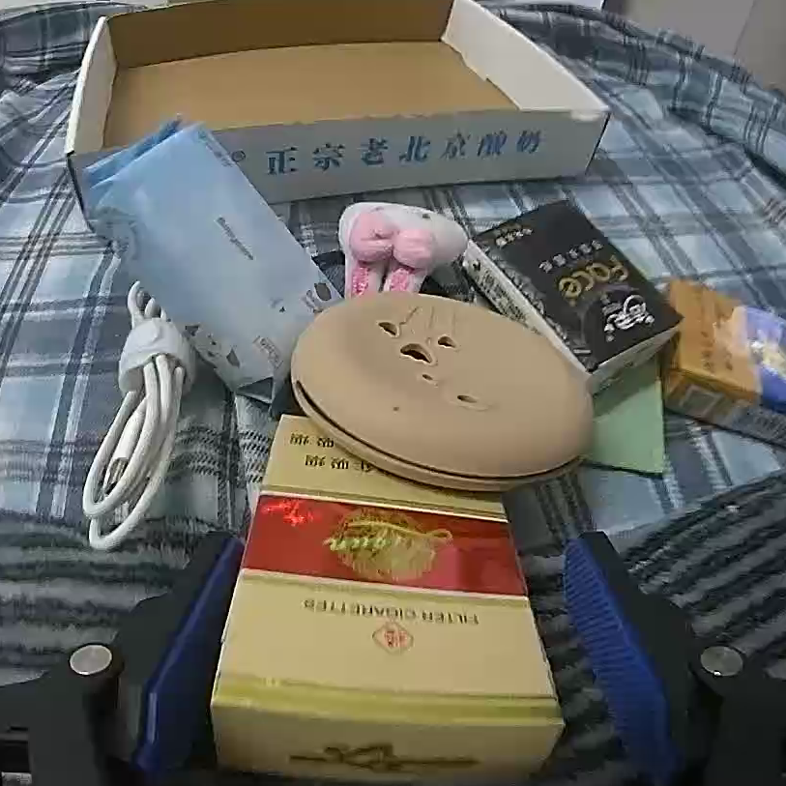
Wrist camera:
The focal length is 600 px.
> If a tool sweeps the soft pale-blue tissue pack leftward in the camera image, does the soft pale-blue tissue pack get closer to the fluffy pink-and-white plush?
no
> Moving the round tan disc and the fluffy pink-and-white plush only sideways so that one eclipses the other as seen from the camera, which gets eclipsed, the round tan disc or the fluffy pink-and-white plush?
the fluffy pink-and-white plush
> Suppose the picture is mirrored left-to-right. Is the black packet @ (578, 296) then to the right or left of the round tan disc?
left
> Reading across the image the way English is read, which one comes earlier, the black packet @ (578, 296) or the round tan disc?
the round tan disc
